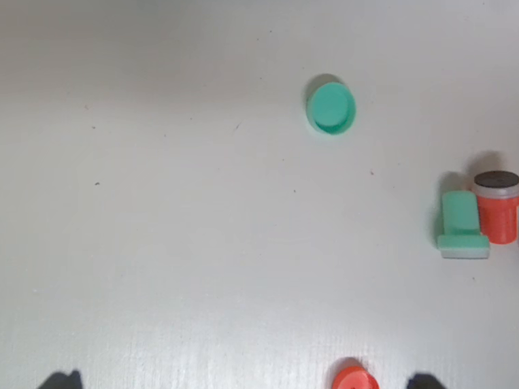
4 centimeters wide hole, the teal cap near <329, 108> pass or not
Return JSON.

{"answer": true}

